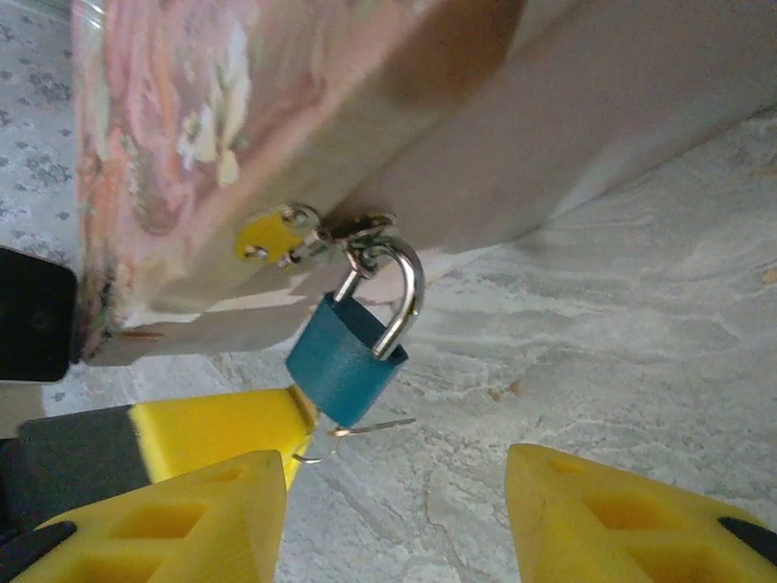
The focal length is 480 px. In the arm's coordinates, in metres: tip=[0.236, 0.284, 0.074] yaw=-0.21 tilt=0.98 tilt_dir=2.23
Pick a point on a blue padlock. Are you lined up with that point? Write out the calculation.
Blue padlock: at (349, 358)
Spot straight below the gripper: (549, 433)
Gap right in the picture ≈ -0.013 m
Gap up in the picture ≈ 0.023 m
Picture right, in the arm's axes = (cos(yaw), sin(yaw)) = (cos(-0.21), sin(-0.21)) = (0.978, -0.208)
Picture up, in the arm's axes = (-sin(yaw), cos(yaw)) = (0.208, 0.978)
Move = gap right * picture right + gap up * picture up = -0.013 * (0.978, -0.208) + 0.023 * (0.208, 0.978) = (-0.008, 0.025) m
Goal = tip + move = (0.236, 0.284) + (-0.008, 0.025) = (0.228, 0.309) m
Distance to move = sqrt((-0.008)^2 + 0.025^2) = 0.026 m
Lined up (within 0.02 m)? 0.026 >= 0.02, so no
